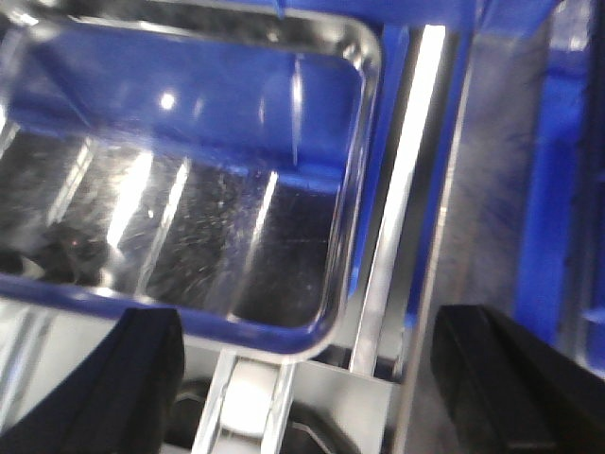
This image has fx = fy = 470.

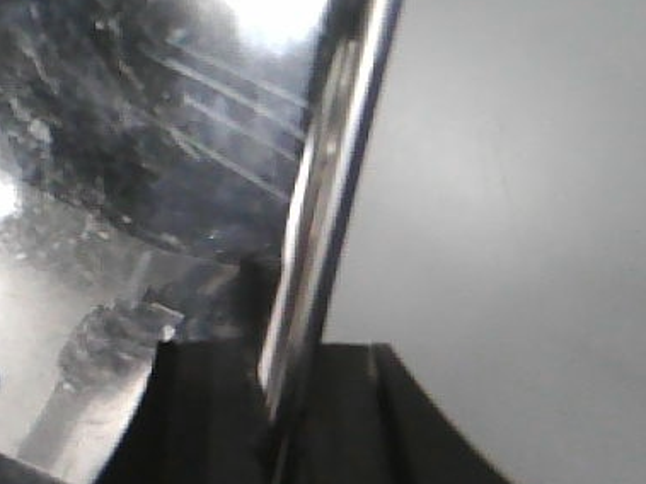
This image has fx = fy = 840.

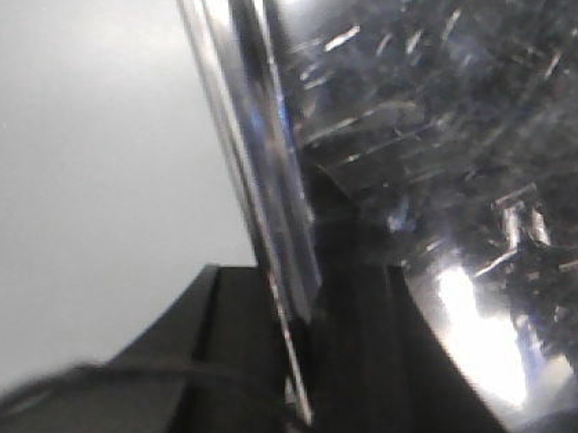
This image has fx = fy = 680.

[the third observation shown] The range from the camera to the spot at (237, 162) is 16 cm.
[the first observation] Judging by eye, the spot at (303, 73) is 29 cm from the camera.
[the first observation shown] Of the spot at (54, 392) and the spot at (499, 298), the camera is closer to the spot at (54, 392).
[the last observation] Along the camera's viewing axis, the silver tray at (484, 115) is 15 cm out.
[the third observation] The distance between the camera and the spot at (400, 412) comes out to 8 cm.
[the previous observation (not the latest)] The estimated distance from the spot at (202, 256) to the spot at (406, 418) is 9 cm.
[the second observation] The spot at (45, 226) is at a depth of 18 cm.
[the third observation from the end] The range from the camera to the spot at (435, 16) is 27 cm.
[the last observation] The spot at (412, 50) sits 14 cm from the camera.
